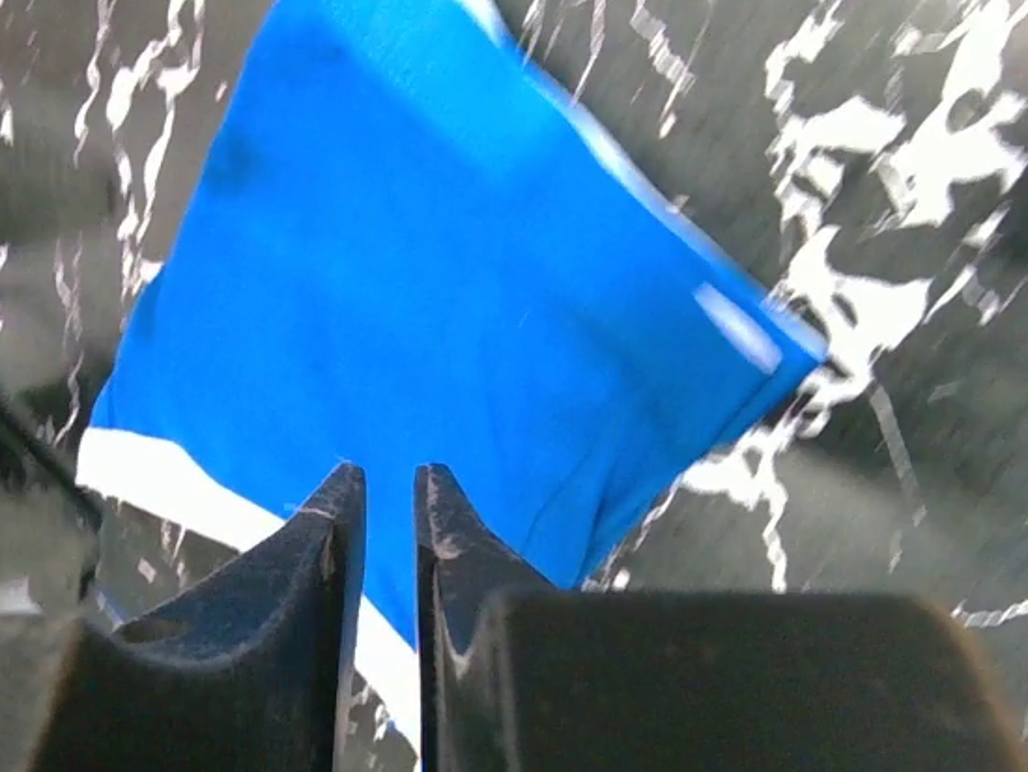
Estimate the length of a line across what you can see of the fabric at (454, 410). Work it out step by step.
Real size ≈ 17.3 cm
Opposite edges: (211, 148), (596, 564)
Size in the image = √((596 − 211)² + (564 − 148)²) = 567 px
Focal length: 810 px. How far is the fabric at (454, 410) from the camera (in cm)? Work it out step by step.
Distance from the camera = focal length × real size / size in the image = 810 × 17.3 / 567 = 24.7 cm
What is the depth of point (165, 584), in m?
0.380
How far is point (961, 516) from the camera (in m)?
0.169
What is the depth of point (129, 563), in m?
0.398
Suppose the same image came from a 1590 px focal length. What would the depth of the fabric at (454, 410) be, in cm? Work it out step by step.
Distance from the camera = focal length × real size / size in the image = 1590 × 17.3 / 567 = 48.5 cm
